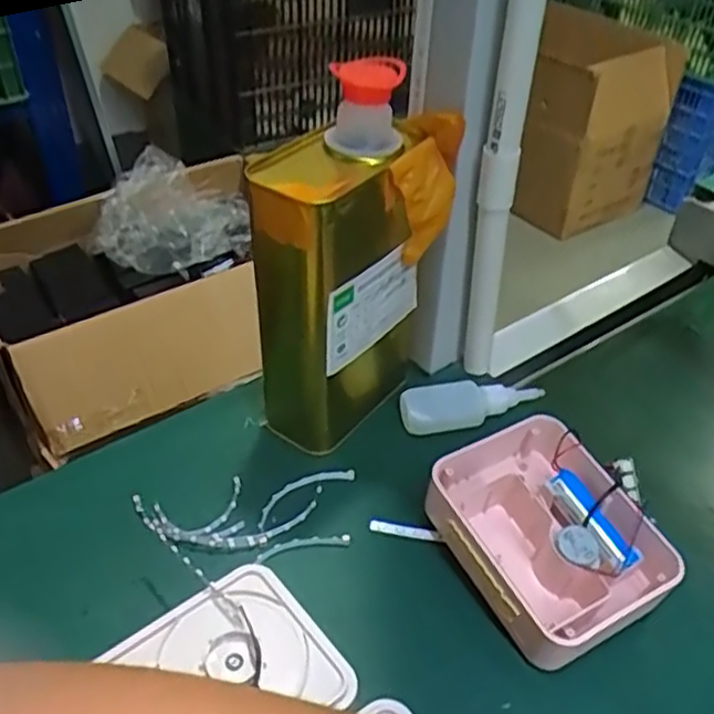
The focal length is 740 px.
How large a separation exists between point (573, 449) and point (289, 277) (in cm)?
20.6

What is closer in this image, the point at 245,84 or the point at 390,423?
the point at 390,423

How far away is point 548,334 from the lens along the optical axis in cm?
76.4

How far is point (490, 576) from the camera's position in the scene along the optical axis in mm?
411

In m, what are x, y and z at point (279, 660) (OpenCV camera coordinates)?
(-0.039, 0.150, 0.367)

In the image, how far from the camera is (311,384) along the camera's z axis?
489 mm

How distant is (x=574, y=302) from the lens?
2.582ft

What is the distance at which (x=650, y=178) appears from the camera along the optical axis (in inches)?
80.42

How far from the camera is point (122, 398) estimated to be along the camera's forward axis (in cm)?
135.3

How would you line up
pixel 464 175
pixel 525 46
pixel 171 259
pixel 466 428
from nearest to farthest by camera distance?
pixel 525 46 → pixel 464 175 → pixel 466 428 → pixel 171 259

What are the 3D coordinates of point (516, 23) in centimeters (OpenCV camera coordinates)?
(8.6, -18.0, 40.2)

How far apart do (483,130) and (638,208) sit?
5.826 ft

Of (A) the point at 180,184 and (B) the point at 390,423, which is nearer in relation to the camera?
(B) the point at 390,423

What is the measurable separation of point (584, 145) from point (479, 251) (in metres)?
1.496

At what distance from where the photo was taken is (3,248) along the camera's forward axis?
1570 mm

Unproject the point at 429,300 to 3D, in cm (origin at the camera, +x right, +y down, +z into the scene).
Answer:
(5.1, -4.0, 52.7)

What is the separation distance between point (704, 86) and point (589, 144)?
0.347 meters

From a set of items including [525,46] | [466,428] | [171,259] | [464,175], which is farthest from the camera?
[171,259]

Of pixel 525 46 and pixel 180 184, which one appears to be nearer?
pixel 525 46

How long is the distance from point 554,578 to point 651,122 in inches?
71.18

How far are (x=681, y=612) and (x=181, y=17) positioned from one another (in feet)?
4.511

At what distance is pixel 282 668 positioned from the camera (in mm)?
364

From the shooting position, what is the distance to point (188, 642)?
14.73 inches
